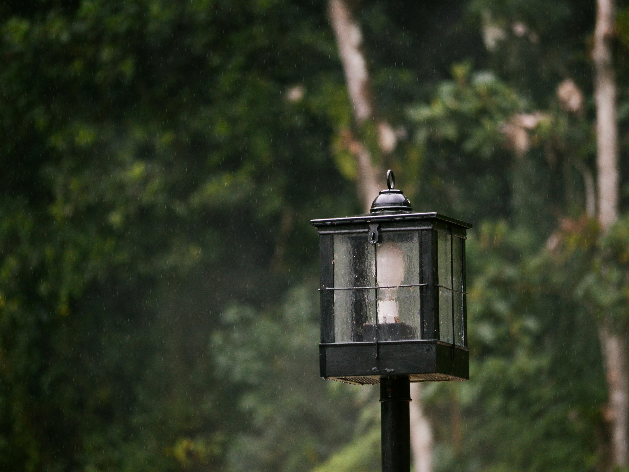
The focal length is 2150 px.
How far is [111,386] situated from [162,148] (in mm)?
3190

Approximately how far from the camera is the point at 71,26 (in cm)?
2299

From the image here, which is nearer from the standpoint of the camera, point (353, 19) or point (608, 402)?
point (608, 402)

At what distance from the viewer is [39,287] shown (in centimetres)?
2410

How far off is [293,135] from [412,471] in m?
4.91

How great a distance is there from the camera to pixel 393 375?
6489mm

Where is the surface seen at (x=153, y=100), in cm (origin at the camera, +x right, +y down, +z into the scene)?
(-185, -155, 2465)

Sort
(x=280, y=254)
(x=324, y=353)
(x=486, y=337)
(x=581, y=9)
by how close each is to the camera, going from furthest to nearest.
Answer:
(x=280, y=254), (x=581, y=9), (x=486, y=337), (x=324, y=353)

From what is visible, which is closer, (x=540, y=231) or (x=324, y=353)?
(x=324, y=353)

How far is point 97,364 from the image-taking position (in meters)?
25.7

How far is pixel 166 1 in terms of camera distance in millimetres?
23228

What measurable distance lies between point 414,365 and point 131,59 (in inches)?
654

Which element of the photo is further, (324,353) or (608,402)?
(608,402)

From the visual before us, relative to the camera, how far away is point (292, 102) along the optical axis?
923 inches

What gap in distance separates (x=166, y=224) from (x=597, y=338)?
7.31 meters

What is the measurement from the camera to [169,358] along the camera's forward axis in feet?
89.2

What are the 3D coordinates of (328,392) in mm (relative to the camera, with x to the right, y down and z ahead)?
(165, 1818, 24970)

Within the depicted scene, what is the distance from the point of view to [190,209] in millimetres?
25026

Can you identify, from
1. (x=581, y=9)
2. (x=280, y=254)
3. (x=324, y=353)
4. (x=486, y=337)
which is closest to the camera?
(x=324, y=353)

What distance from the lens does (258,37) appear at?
23638mm

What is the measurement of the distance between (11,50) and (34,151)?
2.49 metres

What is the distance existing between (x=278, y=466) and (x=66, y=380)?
2.66m

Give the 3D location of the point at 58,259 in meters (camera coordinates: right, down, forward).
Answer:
(-2.84, 0.26, 23.89)
